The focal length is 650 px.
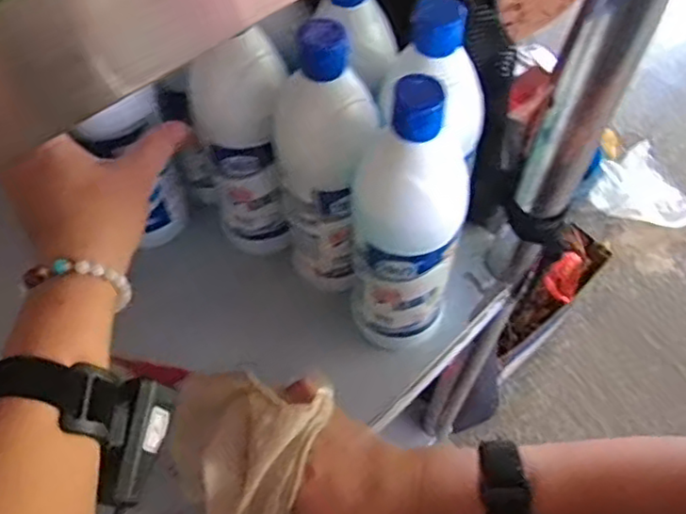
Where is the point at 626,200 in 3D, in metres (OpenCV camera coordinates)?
(0.864, -0.176, 1.976)

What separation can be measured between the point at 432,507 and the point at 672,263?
69.21 inches

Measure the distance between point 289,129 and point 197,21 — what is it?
27.4 cm

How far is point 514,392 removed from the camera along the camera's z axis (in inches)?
64.99

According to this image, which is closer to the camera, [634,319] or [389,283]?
[389,283]

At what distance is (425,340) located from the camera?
0.503 meters

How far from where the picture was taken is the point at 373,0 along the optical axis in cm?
41.6

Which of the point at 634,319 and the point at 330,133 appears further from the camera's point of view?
the point at 634,319

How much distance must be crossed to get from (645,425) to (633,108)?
112.8cm

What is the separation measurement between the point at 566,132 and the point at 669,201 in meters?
1.859

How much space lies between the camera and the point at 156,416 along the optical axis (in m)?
0.388

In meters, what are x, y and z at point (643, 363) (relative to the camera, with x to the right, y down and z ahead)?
(0.777, 0.275, 1.698)

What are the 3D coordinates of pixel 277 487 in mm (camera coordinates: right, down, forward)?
(-38, 133, 387)

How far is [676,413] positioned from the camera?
1610 millimetres

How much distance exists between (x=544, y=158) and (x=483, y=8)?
0.360 ft

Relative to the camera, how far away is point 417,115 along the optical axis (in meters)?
0.324

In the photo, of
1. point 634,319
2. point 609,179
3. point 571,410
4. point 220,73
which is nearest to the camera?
point 220,73

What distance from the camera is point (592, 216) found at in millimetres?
1962

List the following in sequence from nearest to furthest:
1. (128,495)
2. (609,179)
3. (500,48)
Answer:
(128,495), (500,48), (609,179)

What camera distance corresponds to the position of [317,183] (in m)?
0.412

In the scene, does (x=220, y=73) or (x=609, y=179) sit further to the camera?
(x=609, y=179)

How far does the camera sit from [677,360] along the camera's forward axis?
5.559 ft

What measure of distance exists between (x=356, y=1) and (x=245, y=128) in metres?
0.107
